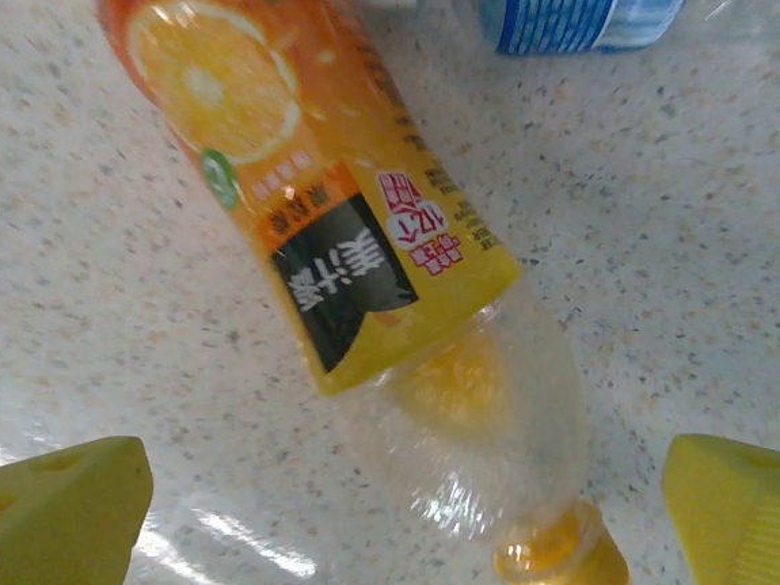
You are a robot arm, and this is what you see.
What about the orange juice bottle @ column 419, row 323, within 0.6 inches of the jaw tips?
no
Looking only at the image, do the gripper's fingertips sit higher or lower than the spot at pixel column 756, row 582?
higher
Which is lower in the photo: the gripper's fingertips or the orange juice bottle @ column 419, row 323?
the gripper's fingertips
